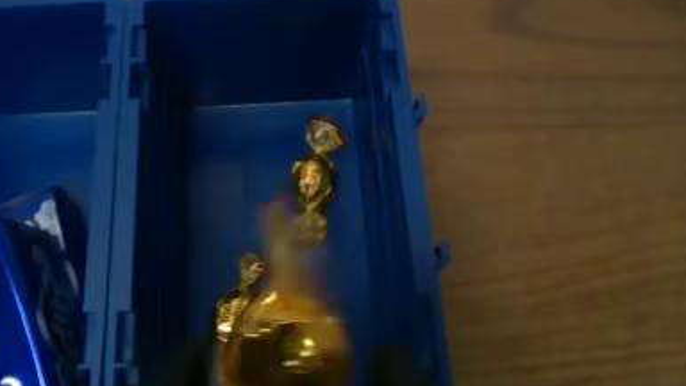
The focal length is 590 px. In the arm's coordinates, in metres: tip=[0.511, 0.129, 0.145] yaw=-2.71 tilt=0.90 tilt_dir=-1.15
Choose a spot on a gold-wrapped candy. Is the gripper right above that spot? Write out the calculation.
Gold-wrapped candy: pixel (284, 349)
Where the gripper would land: (296, 337)
Error right in the picture: about -0.002 m
Error up in the picture: about -0.004 m
Picture right, in the arm's axes = (cos(yaw), sin(yaw)) = (cos(-2.71), sin(-2.71)) = (-0.908, -0.418)
Picture up, in the arm's axes = (-sin(yaw), cos(yaw)) = (0.418, -0.908)
Move = error right * picture right + error up * picture up = -0.002 * (-0.908, -0.418) + (-0.004) * (0.418, -0.908) = (0.000, 0.004) m
Goal = tip + move = (0.511, 0.129) + (0.000, 0.004) = (0.511, 0.133) m
Distance to move = sqrt(0.000^2 + 0.004^2) = 0.004 m
Lined up (within 0.02 m)? 0.004 < 0.02, so yes
